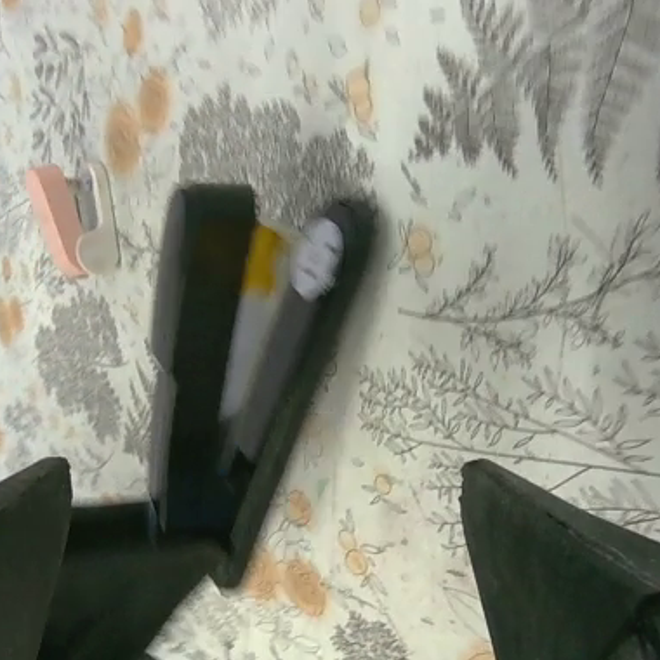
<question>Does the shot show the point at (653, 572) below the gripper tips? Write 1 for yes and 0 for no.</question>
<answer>1.</answer>
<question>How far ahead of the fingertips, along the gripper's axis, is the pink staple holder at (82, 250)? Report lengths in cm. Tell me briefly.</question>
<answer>About 22.6 centimeters.</answer>
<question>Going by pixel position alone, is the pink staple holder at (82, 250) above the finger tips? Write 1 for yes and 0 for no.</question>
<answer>1.</answer>
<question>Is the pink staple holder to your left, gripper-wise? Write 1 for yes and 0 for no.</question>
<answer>1</answer>
